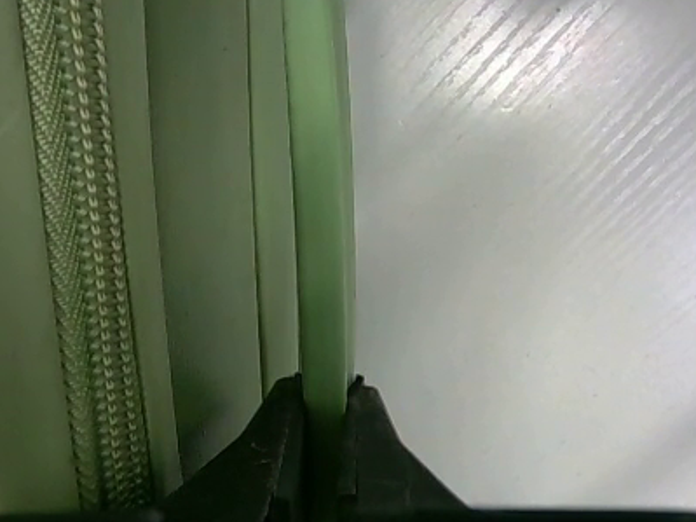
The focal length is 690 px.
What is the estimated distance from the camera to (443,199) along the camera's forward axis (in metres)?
0.22

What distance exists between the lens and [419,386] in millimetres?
237

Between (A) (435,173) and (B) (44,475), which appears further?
(A) (435,173)

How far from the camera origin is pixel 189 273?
0.18 m

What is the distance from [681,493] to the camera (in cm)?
22.8

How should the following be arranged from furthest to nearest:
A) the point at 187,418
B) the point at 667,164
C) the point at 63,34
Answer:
the point at 667,164 → the point at 187,418 → the point at 63,34

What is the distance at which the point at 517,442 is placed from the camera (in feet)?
0.77

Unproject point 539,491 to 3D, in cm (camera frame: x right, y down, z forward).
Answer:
(6.9, 8.2, 23.7)

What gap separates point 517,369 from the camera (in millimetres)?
230

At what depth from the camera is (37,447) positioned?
0.12m

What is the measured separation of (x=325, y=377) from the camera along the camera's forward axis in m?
0.12

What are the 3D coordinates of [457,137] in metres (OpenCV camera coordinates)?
(0.035, -0.039, 0.219)

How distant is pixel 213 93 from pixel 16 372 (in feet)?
0.33

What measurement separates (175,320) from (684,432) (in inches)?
6.75

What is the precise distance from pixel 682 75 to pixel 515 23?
0.172 feet

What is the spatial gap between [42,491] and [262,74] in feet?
0.43

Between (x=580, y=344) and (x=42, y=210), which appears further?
(x=580, y=344)

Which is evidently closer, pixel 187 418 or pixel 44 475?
pixel 44 475

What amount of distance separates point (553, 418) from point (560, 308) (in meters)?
0.04

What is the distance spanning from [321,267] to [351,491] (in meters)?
0.04

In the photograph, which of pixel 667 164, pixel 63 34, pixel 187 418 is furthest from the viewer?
pixel 667 164

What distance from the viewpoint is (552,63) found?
21.1 cm

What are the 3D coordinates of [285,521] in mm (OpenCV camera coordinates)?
(-7, 31, 79)
